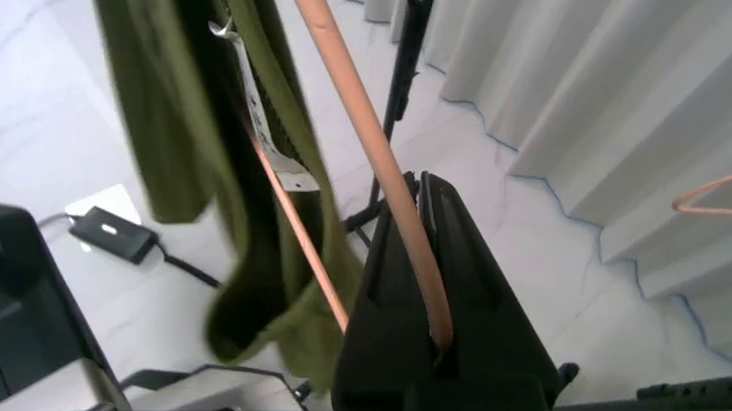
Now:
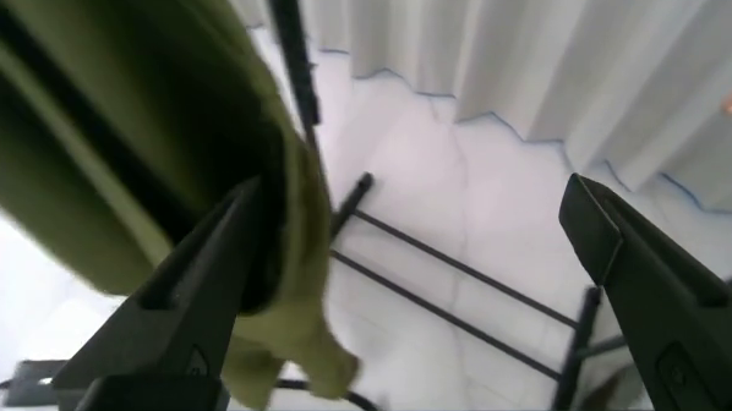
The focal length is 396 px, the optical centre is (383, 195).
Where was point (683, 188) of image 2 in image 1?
[696, 319]
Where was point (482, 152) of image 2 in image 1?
[525, 207]
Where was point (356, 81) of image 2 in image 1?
[442, 101]
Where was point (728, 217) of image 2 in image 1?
[729, 364]
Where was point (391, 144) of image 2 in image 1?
[448, 167]
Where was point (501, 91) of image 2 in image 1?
[563, 161]
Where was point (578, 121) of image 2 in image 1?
[621, 216]
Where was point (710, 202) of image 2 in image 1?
[716, 341]
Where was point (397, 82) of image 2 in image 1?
[475, 117]
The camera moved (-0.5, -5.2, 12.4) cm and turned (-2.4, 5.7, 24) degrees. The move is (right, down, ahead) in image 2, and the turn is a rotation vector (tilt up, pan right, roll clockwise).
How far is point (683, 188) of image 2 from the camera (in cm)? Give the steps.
Same point in image 1: (696, 319)
Lens distortion: too large to triangulate
Estimated depth ≈ 123.9 cm
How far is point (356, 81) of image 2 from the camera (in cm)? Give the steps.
Same point in image 1: (442, 101)
Lens distortion: small
Corrected for the turn = (442, 101) rotated by (2.4, -5.7, -24) degrees = (357, 76)
Shift in y = 76 - 81 = -5 px, too small to triangulate
Estimated depth ≈ 147.0 cm
